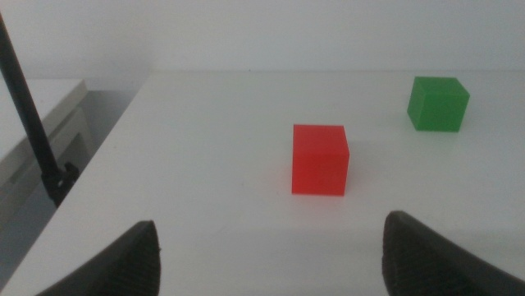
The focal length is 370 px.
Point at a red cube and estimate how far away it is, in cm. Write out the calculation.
Location: (320, 160)
Edges: (319, 194), (321, 125)
Span in pixels = sqrt((321 - 319)**2 + (194 - 125)**2) = 69 px
Actual span ~ 7.0 cm
Distance from the camera = focal length * actual span / span in pixels = 370 * 7.0 / 69 = 37.5 cm
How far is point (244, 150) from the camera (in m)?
0.438
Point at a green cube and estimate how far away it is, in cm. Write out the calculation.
Location: (439, 104)
Edges: (409, 103), (466, 105)
Span in pixels = sqrt((466 - 409)**2 + (105 - 103)**2) = 57 px
Actual span ~ 6.8 cm
Distance from the camera = focal length * actual span / span in pixels = 370 * 6.8 / 57 = 44.1 cm
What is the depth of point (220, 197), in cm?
36.9
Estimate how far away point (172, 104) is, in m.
0.549
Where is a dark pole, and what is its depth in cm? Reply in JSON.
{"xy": [29, 116], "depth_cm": 44.4}
